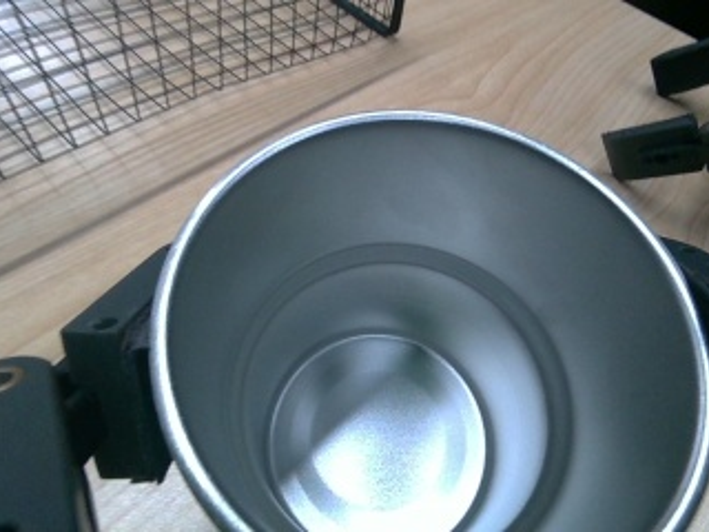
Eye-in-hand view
> Which has more distance from the camera: the surface at x=131, y=23 or the surface at x=63, y=262?
the surface at x=131, y=23
> I want to know how far the surface at x=63, y=262 is from the surface at x=78, y=417. I need it in centimeters.
12.8 cm
> depth from camera for the surface at x=262, y=38
I need it in centimeters.
26.2 cm
